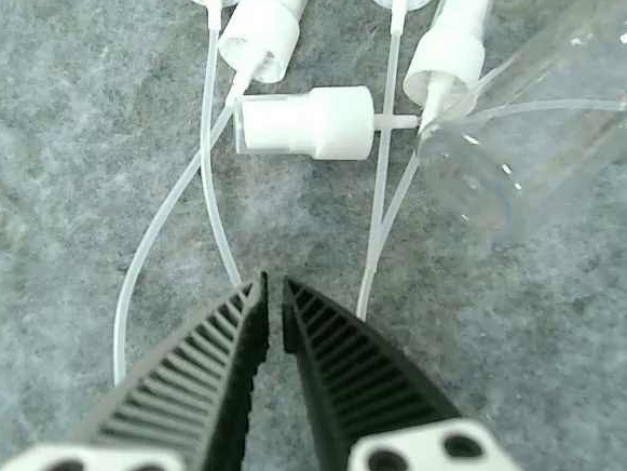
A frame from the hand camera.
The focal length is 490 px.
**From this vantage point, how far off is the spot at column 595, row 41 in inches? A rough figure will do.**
6 inches

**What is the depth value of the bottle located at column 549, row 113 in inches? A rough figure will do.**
6 inches

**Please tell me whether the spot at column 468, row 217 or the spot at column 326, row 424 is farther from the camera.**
the spot at column 468, row 217

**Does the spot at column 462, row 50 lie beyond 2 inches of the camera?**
yes

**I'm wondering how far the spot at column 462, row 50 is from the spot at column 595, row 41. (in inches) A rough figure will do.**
2 inches

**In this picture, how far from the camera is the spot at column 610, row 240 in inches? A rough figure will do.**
6 inches

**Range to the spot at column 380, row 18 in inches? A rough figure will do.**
6 inches

